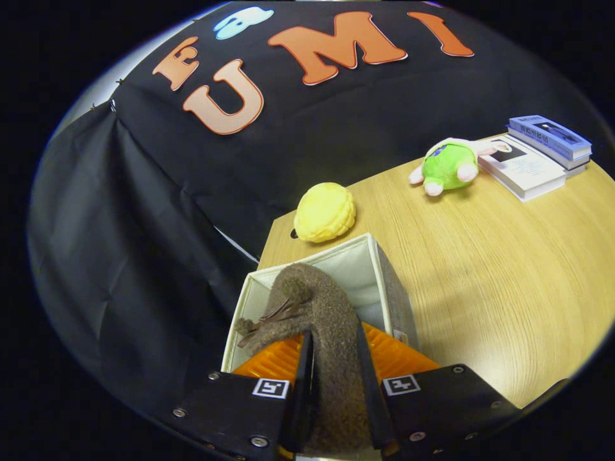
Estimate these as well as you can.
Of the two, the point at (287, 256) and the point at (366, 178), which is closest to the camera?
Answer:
The point at (287, 256)
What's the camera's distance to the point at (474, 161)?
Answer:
296 mm
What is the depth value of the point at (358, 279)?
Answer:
257 mm
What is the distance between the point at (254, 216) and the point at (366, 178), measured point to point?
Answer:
512 mm
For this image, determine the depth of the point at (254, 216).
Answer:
920 mm
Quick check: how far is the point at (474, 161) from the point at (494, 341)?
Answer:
373 mm
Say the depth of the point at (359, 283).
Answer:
263 mm
